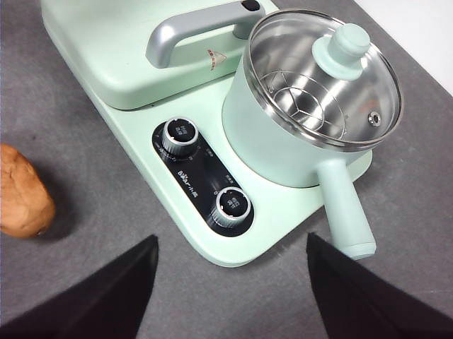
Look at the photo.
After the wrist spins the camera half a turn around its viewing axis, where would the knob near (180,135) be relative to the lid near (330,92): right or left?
right
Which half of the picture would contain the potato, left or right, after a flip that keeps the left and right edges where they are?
left
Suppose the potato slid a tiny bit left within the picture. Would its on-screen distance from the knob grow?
yes
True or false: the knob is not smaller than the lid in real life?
false
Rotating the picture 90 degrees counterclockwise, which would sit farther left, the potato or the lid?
the lid
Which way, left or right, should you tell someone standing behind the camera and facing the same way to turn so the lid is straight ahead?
right
